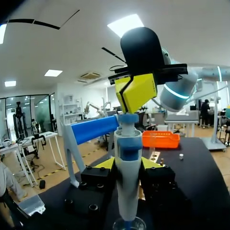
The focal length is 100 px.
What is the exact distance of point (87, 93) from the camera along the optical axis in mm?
5796

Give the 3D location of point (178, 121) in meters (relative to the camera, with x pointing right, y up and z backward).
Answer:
(1.179, -0.122, -1.651)

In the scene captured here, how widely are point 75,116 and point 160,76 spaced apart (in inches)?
205.20

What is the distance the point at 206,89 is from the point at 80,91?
265.95 inches

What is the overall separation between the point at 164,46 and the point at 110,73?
107.86 inches

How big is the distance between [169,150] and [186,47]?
9.321ft

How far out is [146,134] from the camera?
822 mm

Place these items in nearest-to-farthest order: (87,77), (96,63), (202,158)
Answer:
(202,158), (96,63), (87,77)

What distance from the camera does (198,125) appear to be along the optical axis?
3.654 metres

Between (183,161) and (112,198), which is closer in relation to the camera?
(112,198)

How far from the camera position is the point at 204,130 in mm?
2834

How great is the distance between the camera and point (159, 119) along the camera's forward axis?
150.61 inches

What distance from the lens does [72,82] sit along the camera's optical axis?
187.30 inches

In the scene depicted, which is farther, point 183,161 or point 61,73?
point 61,73

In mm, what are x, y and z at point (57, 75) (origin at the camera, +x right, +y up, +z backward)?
(-2271, 1562, -3303)

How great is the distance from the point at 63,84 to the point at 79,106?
1.445 meters

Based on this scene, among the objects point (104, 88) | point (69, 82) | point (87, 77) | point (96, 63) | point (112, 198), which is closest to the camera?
point (112, 198)

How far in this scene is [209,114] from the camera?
308.1 centimetres

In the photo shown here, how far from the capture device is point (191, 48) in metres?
1.715

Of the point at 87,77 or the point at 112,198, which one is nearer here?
the point at 112,198

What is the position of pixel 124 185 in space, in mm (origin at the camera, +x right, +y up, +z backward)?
(7, -69, -83)

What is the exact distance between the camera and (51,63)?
239.9cm

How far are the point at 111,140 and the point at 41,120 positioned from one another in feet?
18.946
